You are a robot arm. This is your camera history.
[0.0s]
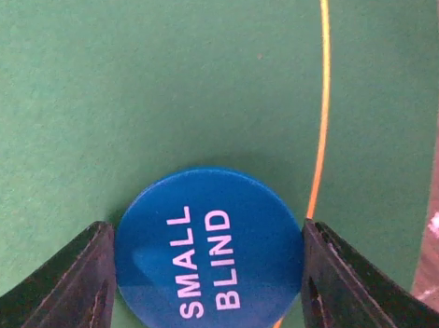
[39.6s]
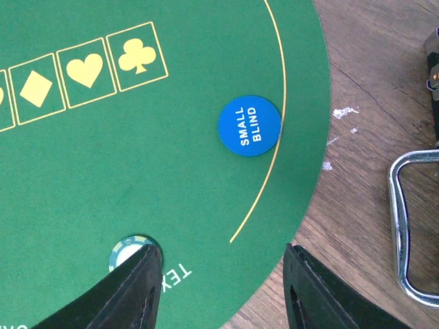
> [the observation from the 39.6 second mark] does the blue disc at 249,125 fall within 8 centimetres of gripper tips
nope
